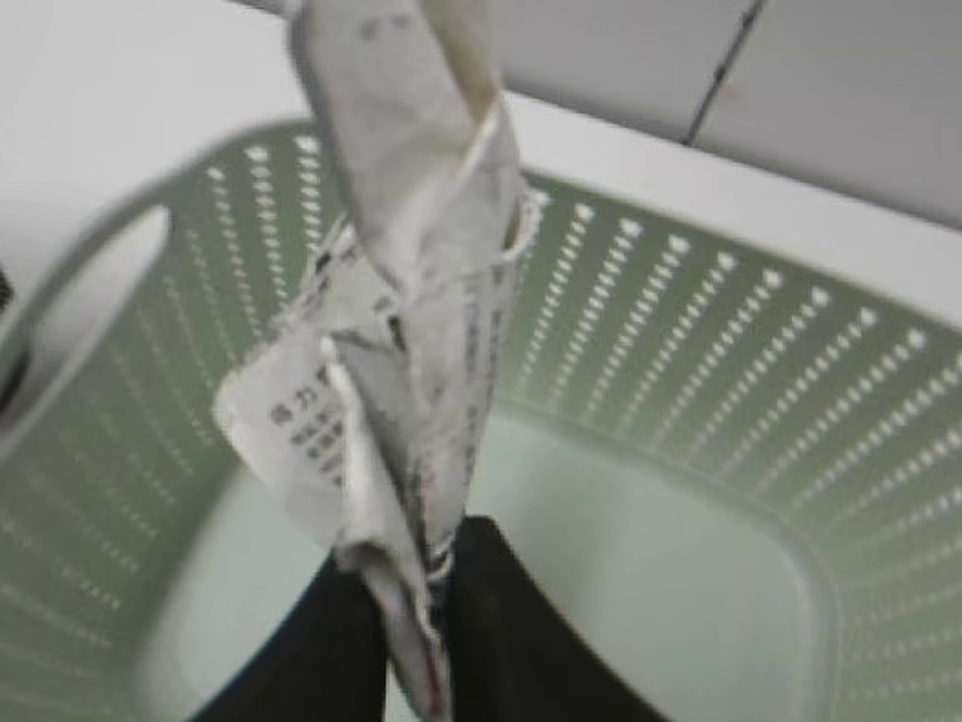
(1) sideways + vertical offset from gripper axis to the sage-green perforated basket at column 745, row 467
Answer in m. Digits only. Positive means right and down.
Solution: 0.092, 0.046
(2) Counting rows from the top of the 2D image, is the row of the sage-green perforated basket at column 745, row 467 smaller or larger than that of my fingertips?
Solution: smaller
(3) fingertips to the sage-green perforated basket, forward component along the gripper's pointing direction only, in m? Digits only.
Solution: 0.119
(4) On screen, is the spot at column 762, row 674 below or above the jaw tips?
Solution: below
